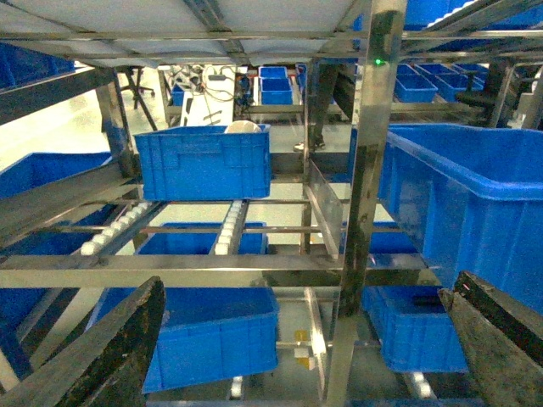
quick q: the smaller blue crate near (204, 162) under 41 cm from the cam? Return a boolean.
False
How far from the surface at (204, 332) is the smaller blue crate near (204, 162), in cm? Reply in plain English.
The distance is about 38.6 cm.
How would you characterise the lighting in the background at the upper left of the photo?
Very bright and overexposed
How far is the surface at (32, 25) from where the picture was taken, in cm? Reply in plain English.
It's roughly 52.5 cm from the lens.
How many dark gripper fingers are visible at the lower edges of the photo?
Two
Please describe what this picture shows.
The picture shows a metal rack holding several blue plastic crates, viewed between two dark, textured gripper fingers.
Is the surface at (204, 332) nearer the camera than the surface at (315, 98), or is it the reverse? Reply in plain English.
Closer: the surface at (204, 332)
